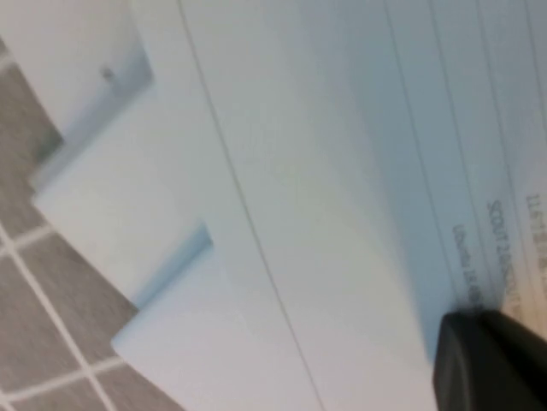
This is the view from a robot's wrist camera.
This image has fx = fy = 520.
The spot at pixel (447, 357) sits 4.3 inches from the camera.
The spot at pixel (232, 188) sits 4.3 inches from the camera.
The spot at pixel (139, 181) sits 4.8 inches from the camera.
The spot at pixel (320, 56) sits 3.8 inches from the camera.
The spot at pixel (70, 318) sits 6.2 inches from the camera.
